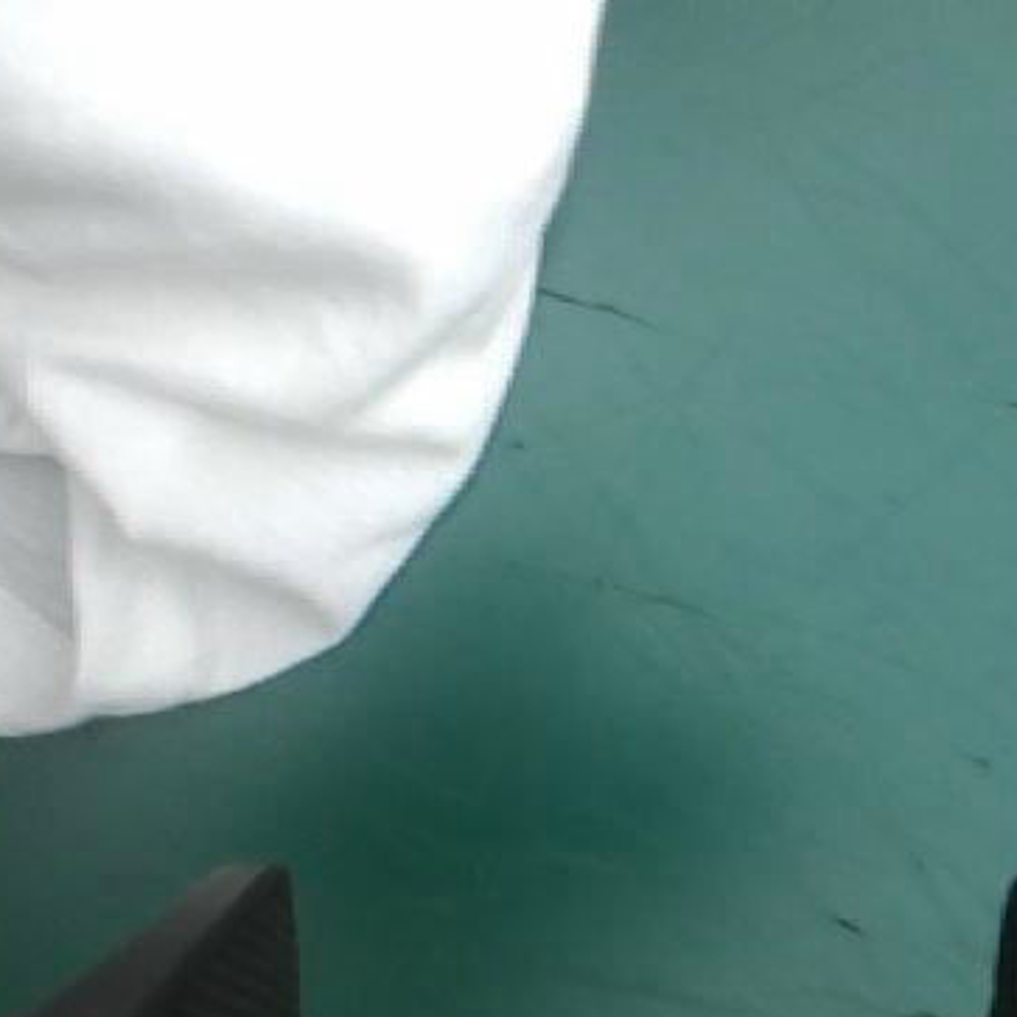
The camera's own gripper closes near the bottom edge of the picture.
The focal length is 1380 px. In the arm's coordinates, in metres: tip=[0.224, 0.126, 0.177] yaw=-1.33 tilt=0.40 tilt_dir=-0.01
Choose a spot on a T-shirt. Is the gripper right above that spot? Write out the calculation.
T-shirt: pixel (161, 309)
Going straight down, the gripper lands at: (573, 820)
Error right in the picture ≈ -0.057 m
Error up in the picture ≈ 0.071 m
Picture right, in the arm's axes = (cos(yaw), sin(yaw)) = (cos(-1.33), sin(-1.33)) = (0.238, -0.971)
Picture up, in the arm's axes = (-sin(yaw), cos(yaw)) = (0.971, 0.238)
Move = error right × picture right + error up × picture up = -0.057 × (0.238, -0.971) + 0.071 × (0.971, 0.238) = (0.055, 0.072) m
Target = tip + move = (0.224, 0.126) + (0.055, 0.072) = (0.279, 0.198) m
Length of the move = √(0.055² + 0.072²) = 0.091 m
Lined up (within 0.02 m)? 0.091 ≥ 0.02, so no
